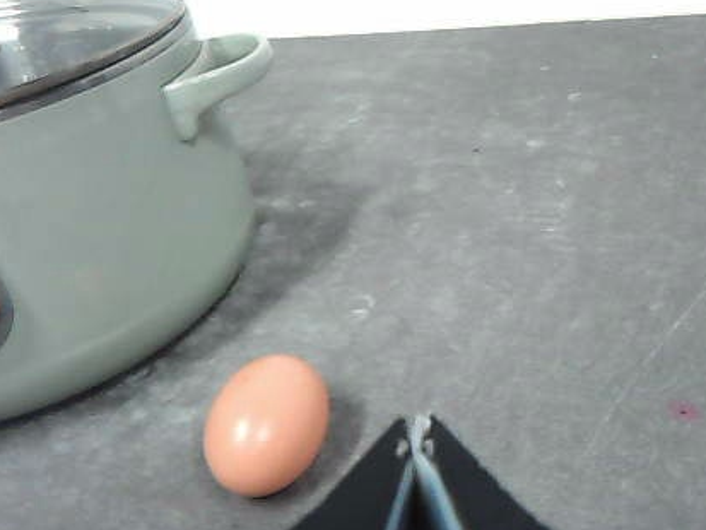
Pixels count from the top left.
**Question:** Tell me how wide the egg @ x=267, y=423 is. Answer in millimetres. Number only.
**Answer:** 45

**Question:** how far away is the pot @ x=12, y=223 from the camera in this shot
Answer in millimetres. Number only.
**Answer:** 284

